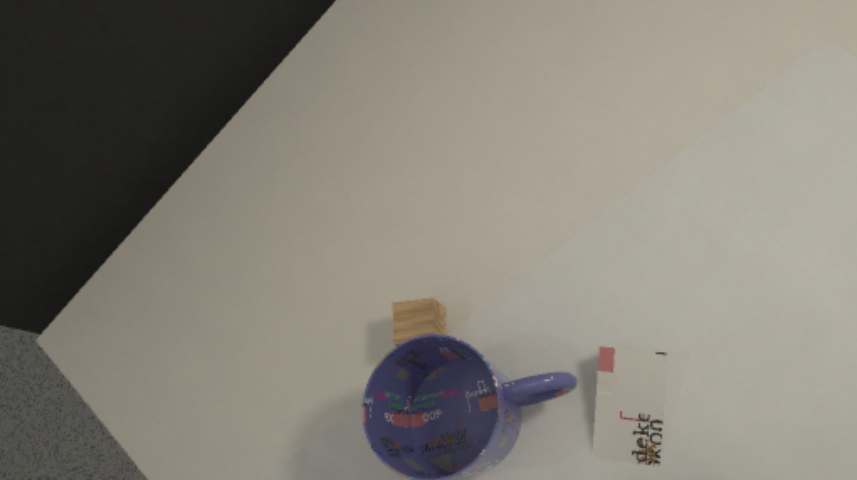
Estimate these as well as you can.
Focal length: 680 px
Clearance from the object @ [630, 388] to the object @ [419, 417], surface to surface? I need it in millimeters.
19

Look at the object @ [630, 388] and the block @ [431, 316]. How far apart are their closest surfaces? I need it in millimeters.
107

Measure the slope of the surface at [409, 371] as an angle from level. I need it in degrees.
88

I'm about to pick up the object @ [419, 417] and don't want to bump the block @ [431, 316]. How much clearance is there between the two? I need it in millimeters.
11

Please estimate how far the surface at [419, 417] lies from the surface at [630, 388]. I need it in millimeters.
141

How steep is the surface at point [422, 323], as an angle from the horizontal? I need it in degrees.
0

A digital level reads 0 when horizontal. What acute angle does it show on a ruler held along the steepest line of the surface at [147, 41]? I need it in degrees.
90

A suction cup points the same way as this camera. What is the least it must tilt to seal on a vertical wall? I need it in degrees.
63

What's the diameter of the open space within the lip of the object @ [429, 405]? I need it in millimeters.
79

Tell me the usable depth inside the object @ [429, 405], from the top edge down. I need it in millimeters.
70

